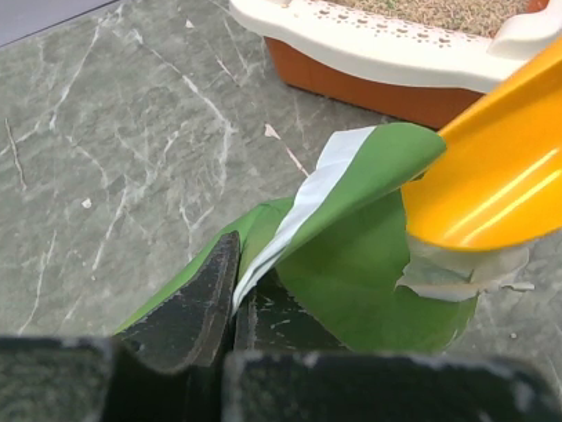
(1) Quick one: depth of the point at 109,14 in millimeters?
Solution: 628 mm
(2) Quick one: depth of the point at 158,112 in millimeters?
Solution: 529 mm
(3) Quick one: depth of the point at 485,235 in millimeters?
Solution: 184 mm
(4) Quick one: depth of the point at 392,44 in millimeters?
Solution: 390 mm
